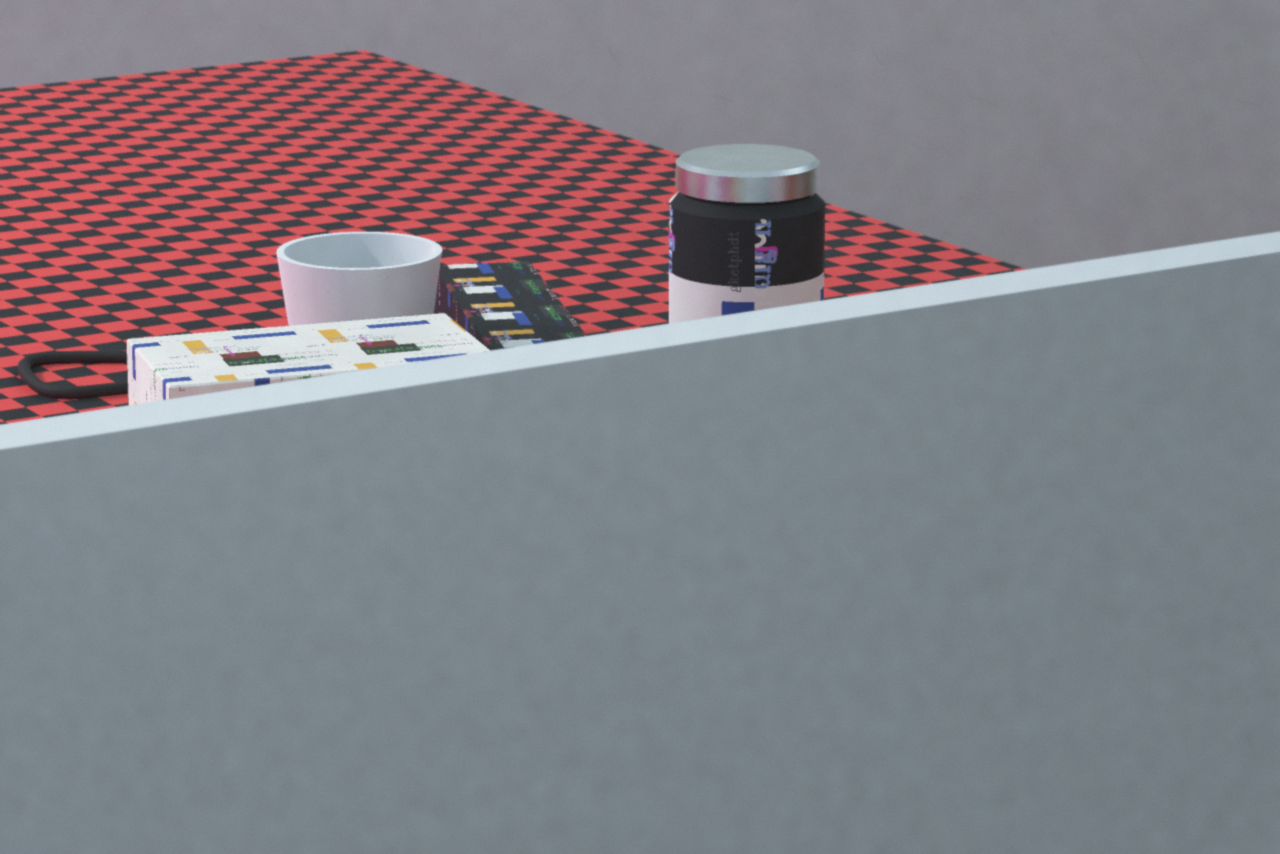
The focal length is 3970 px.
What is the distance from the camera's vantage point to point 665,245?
2.10m

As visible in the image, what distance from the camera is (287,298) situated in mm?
1743

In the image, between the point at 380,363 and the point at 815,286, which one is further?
the point at 815,286

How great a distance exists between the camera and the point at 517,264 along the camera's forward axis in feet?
6.27

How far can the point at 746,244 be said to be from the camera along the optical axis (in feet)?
5.59

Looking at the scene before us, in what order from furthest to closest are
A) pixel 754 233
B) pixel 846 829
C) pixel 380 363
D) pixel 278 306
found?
pixel 278 306
pixel 754 233
pixel 380 363
pixel 846 829

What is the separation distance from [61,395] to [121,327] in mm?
135

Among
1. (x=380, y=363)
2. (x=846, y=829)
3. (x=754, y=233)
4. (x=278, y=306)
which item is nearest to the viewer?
(x=846, y=829)

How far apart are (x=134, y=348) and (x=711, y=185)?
0.26m

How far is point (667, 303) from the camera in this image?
1.98 metres

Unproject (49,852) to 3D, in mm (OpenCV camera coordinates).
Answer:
(-145, 105, 977)

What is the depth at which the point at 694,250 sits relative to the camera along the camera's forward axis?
5.629 ft

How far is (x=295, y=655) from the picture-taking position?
3.284 ft

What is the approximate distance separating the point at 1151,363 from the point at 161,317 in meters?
0.91

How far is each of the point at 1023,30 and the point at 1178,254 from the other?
3.08 meters

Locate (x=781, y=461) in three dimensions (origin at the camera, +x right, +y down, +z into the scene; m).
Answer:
(0.038, 0.009, 1.067)

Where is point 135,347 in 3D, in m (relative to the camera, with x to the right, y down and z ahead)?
(-0.205, -0.032, 1.616)

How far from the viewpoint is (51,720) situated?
96.9 cm

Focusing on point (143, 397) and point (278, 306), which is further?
point (278, 306)

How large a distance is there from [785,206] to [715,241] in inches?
1.33

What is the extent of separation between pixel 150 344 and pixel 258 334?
46 mm

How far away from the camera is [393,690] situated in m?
1.02
